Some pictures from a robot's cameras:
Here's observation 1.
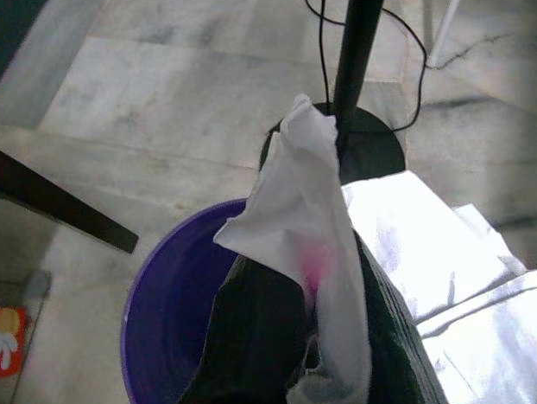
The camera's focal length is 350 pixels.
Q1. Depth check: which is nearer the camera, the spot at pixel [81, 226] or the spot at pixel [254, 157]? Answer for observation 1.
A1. The spot at pixel [81, 226]

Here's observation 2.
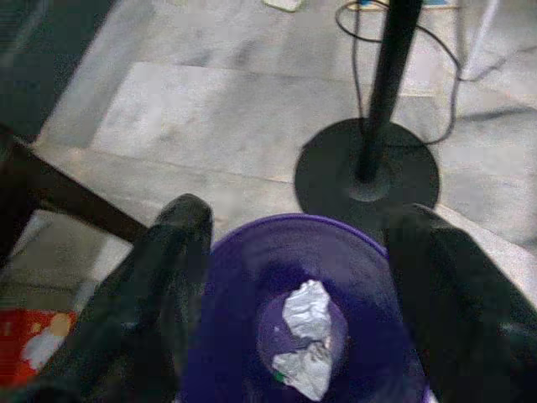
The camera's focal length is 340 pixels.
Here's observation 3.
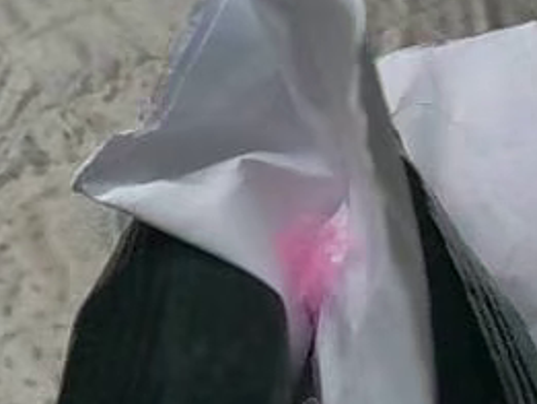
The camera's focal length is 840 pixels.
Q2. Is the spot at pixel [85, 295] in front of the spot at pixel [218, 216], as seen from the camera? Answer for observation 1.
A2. No

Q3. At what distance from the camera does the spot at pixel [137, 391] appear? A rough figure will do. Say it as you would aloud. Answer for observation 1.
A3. Thirteen inches

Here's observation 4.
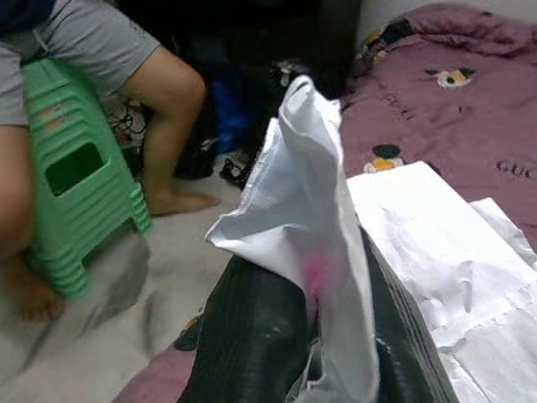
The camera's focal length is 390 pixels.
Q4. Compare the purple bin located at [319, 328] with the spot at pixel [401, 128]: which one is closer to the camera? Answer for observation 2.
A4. The purple bin located at [319, 328]

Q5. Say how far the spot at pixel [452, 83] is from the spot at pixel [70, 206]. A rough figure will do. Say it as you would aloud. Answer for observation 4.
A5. Thirty-six inches

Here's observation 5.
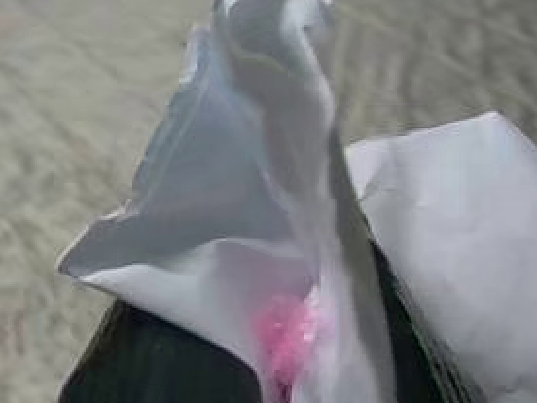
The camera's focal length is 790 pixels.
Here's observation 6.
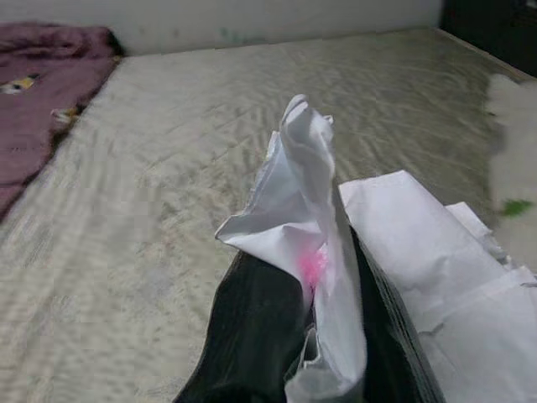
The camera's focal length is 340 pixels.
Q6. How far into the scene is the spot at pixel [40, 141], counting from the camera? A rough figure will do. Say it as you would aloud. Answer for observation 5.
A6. Twenty-eight inches

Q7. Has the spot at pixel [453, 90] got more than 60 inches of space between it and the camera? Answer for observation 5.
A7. No

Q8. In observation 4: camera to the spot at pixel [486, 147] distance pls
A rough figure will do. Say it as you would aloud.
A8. Twenty-eight inches

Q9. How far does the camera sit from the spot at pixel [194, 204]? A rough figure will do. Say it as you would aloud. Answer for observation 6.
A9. Twenty-four inches

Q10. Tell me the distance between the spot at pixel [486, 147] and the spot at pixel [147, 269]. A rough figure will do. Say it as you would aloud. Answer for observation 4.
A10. Thirty-four inches

